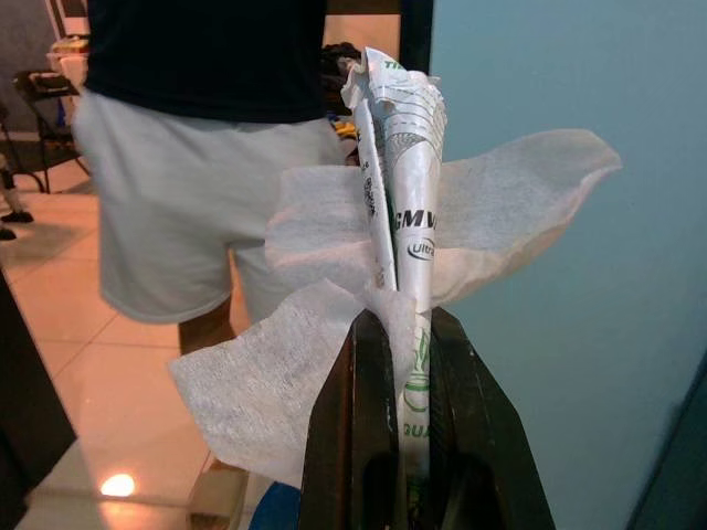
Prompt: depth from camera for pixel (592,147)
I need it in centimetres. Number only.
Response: 11.7

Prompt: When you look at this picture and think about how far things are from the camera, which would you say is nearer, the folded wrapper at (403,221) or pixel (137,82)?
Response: folded wrapper at (403,221)

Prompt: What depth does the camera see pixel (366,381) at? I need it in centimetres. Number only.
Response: 7.3

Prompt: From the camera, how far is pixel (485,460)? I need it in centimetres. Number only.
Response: 6.5

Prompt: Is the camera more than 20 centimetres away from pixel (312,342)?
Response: No.

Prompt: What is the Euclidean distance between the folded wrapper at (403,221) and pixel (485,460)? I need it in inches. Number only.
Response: 2.0

